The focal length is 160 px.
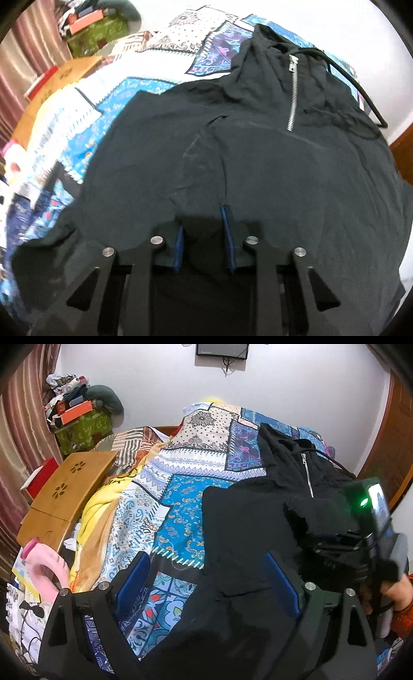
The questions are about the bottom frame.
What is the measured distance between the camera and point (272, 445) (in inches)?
15.49

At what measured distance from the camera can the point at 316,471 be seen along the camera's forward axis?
0.32 meters

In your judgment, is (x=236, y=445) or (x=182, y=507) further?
(x=236, y=445)

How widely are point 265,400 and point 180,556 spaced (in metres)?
1.43

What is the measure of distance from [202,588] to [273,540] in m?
0.14

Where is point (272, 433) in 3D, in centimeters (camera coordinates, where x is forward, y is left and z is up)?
(49.4, -23.7, 28.1)

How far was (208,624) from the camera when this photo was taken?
0.17 metres

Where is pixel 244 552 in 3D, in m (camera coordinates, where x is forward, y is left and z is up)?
(0.237, -0.058, -0.064)

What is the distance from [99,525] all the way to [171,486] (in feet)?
0.68

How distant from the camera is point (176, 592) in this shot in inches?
9.08

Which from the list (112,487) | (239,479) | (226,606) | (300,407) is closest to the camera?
(226,606)

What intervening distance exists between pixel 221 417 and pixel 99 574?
0.60 metres

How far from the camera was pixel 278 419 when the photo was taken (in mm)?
1192

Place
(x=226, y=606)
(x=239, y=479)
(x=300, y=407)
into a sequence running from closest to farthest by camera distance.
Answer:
1. (x=226, y=606)
2. (x=239, y=479)
3. (x=300, y=407)

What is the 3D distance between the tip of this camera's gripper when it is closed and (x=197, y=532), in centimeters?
17.3

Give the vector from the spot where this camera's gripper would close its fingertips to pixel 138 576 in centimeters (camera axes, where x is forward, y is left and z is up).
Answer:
(-4.5, 4.3, -0.6)

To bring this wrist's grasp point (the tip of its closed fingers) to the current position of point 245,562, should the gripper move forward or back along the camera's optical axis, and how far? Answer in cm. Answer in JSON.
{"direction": "forward", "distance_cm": 9.3}

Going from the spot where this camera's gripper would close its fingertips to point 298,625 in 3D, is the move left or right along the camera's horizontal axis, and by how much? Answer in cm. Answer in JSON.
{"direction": "right", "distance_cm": 3.8}

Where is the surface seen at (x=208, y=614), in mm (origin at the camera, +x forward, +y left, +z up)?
(178, -2, -138)

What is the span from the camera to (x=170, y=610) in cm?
21.1

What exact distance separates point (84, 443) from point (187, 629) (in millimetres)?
1396

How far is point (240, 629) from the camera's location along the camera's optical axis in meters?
0.15

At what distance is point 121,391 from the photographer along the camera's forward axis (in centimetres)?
96.9

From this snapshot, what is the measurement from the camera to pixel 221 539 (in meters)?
0.26

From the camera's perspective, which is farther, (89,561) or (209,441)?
(209,441)

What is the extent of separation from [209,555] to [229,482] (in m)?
0.22

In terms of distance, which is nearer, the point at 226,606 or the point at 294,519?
the point at 226,606
